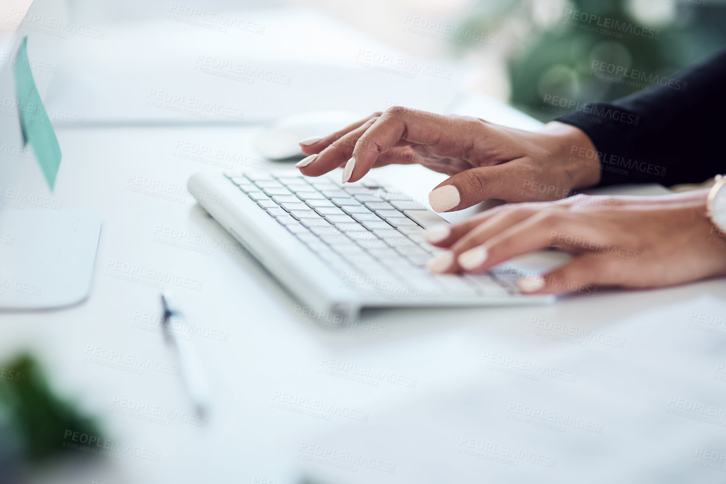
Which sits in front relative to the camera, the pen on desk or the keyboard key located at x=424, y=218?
pen on desk

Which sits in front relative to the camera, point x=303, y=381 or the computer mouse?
point x=303, y=381

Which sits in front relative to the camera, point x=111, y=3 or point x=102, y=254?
point x=102, y=254

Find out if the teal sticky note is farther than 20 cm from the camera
Yes

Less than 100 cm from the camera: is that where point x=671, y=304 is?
Yes

